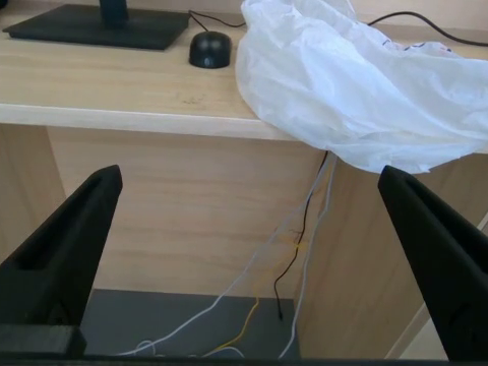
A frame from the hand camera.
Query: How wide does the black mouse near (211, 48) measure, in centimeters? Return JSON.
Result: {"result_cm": 4.9}
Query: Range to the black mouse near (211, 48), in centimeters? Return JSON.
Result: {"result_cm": 39.5}
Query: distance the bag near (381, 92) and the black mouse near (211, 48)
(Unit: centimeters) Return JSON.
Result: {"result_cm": 23.6}
